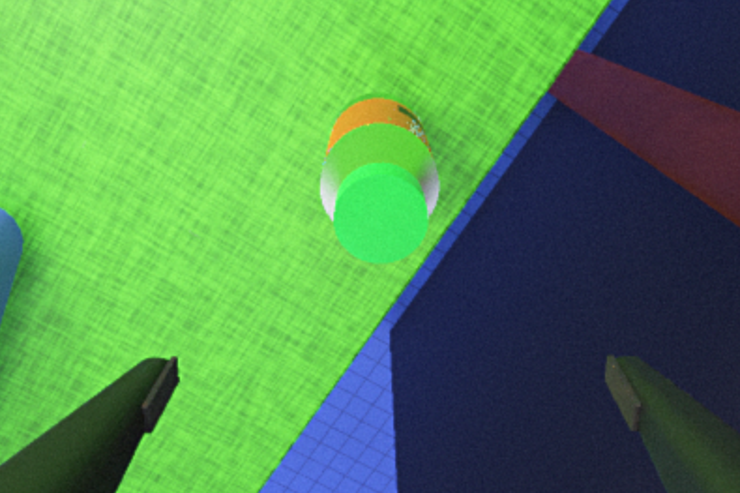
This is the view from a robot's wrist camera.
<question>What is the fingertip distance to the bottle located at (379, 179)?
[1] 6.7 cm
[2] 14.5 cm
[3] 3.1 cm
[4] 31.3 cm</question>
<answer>1</answer>
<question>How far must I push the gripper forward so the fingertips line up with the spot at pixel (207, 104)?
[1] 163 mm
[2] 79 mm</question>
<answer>1</answer>
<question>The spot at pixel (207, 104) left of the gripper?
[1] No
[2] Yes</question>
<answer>2</answer>
